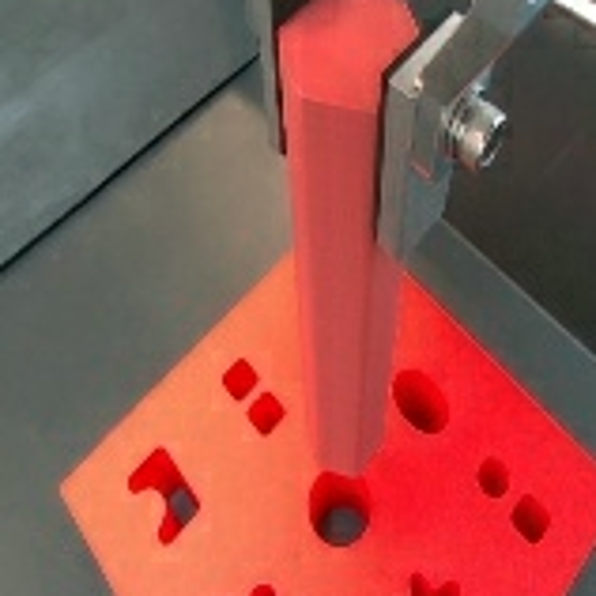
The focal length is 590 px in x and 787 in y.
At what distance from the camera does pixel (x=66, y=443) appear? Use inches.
16.3 inches
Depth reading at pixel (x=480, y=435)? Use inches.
13.3 inches
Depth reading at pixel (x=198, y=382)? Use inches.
14.6 inches
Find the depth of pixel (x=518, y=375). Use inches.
16.0 inches
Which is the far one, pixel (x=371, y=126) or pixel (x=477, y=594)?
pixel (x=477, y=594)
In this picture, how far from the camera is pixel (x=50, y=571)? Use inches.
14.8 inches
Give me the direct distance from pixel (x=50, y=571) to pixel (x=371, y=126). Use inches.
13.6 inches
